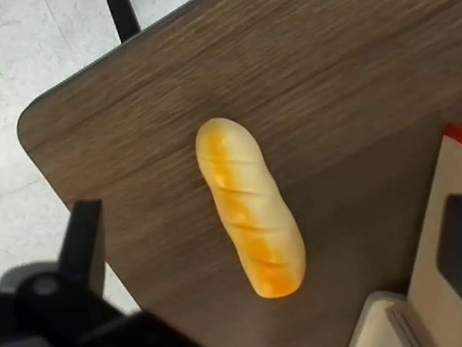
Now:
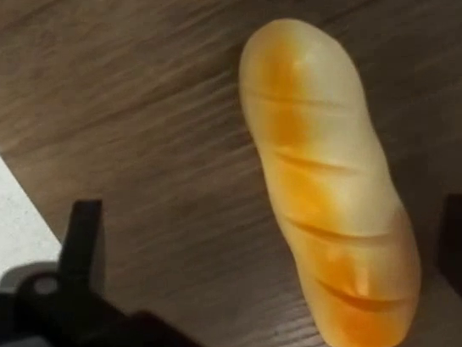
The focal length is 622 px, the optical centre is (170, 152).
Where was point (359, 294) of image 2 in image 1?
[271, 261]
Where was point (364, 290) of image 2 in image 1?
[272, 258]
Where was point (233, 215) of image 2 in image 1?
[200, 225]
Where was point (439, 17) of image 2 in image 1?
[295, 111]
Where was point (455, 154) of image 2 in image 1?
[315, 181]
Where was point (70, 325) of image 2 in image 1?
on the gripper
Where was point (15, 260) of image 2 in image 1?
hidden
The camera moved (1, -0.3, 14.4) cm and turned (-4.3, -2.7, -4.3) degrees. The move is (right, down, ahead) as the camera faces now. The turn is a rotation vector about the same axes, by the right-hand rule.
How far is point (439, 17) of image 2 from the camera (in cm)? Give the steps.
Same point in image 1: (295, 111)
Lens distortion: small
Without the rotation = (295, 111) rotated by (4.3, 2.7, 4.3) degrees = (331, 74)
Parallax in x = 331 - 439 = -108 px
Pixels from centre = 331 - 170 = 161 px
Depth = (focal length × move right - pixels from centre × move ahead) / parallax = (622 × 1 - 161 × 14.4) / (-108) = (622 - 2318.4) / (-108) = -1696.4 / (-108) = 15.7 cm
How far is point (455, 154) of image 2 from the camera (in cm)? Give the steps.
Same point in image 1: (315, 181)
Lens distortion: small
Without the rotation = (315, 181) rotated by (4.3, 2.7, 4.3) degrees = (345, 146)
Parallax in x = 345 - 455 = -110 px
Pixels from centre = 345 - 170 = 175 px
Depth = (focal length × move right - pixels from centre × move ahead) / parallax = (622 × 1 - 175 × 14.4) / (-110) = (622 - 2520) / (-110) = -1898 / (-110) = 17.3 cm
